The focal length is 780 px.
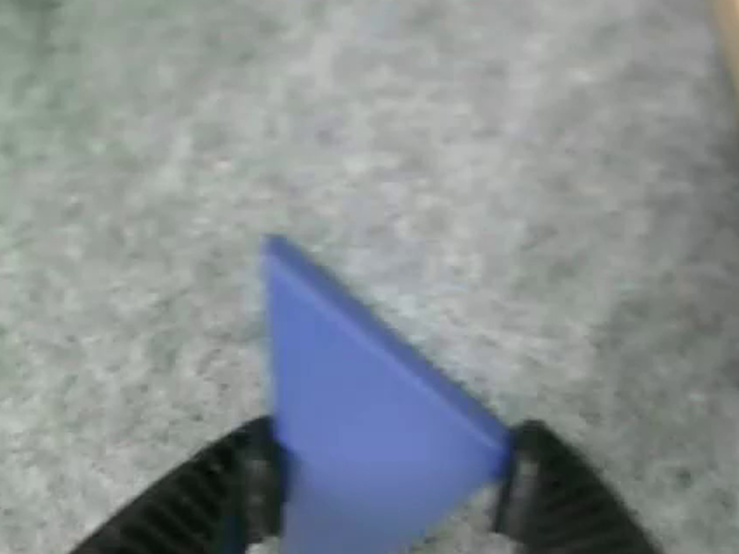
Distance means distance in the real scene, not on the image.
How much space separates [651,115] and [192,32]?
0.059 m

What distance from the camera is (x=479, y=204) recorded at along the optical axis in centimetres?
10.7

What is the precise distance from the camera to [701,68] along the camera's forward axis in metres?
0.101

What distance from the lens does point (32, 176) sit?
10.5cm

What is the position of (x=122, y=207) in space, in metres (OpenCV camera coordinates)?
(-0.034, -0.009, 0.107)

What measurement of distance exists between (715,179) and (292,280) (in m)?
0.058

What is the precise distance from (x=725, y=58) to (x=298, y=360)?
6.8 centimetres

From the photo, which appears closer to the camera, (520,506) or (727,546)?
(520,506)

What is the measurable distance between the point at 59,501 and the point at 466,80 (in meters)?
0.092

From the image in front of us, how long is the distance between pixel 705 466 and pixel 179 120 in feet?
0.313

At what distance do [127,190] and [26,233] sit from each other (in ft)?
0.052

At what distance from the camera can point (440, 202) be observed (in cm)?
10.7

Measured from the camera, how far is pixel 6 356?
0.116 m

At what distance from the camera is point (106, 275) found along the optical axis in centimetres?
11.1

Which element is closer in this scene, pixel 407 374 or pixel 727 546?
pixel 407 374

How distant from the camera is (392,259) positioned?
0.111 metres

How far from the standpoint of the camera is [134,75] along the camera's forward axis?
0.329 ft

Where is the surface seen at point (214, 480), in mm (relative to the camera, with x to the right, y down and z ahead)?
(-21, 28, 106)

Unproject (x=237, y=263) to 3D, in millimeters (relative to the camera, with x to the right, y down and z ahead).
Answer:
(-19, -2, 111)

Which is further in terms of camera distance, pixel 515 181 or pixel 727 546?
pixel 727 546

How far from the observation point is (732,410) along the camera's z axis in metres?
0.121
